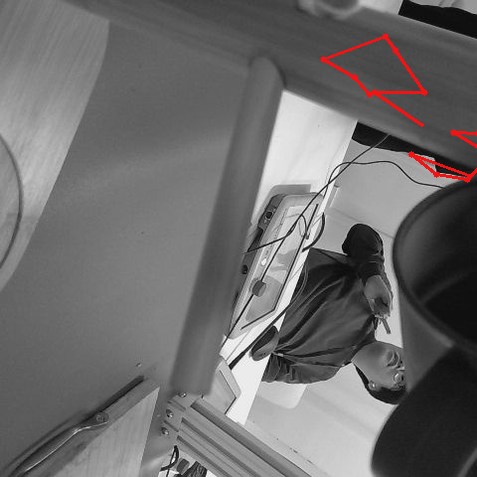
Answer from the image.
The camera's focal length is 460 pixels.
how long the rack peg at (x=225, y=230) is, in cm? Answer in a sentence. In the real world, the longest dimension of the rack peg at (x=225, y=230) is about 8.5 centimetres.
